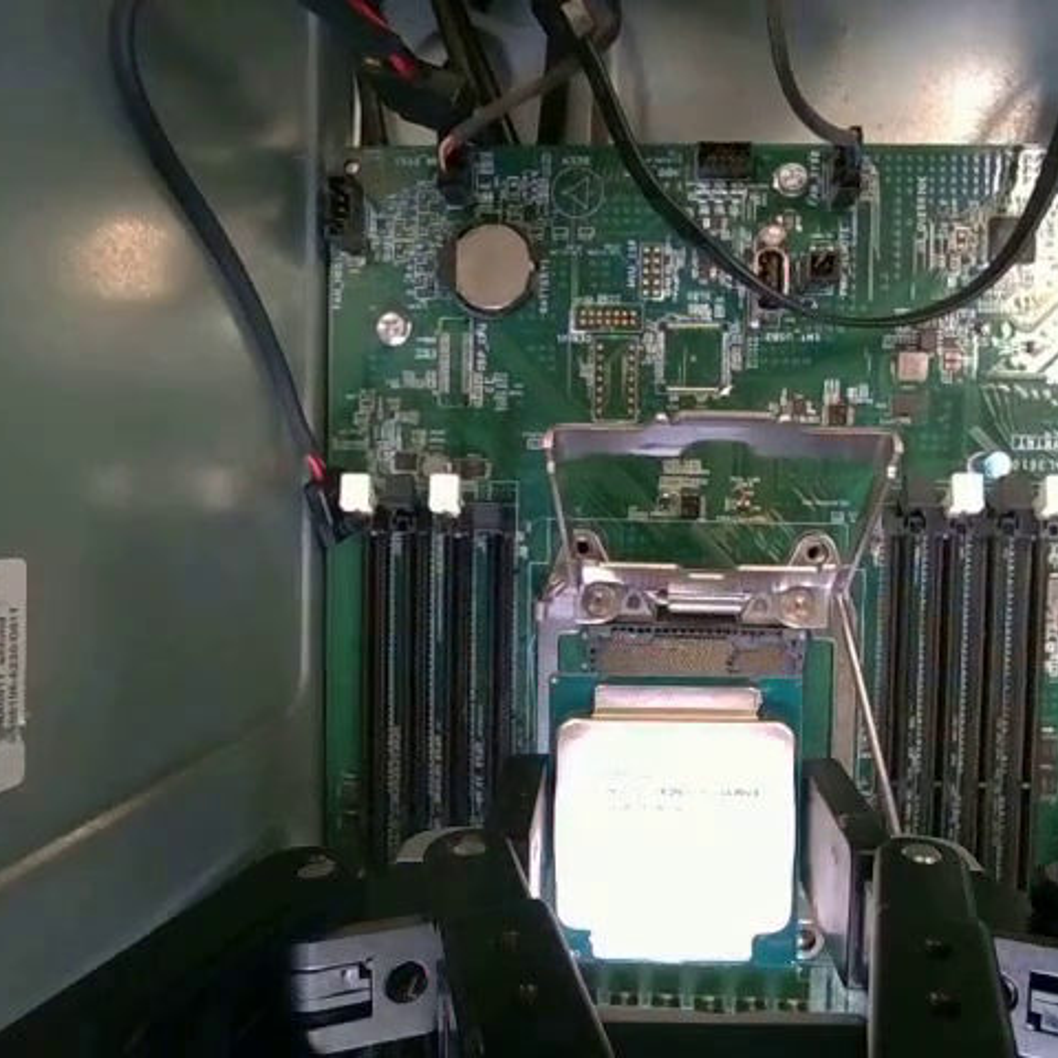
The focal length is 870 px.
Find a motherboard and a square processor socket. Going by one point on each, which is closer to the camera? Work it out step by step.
Motherboard: pixel (1045, 486), depth ≈ 18.7 cm
Square processor socket: pixel (675, 794), depth ≈ 13.7 cm
Compare the depths: 13.7 < 18.7
Closer: square processor socket
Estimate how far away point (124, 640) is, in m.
0.137
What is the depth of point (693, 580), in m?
0.198
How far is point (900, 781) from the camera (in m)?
0.208
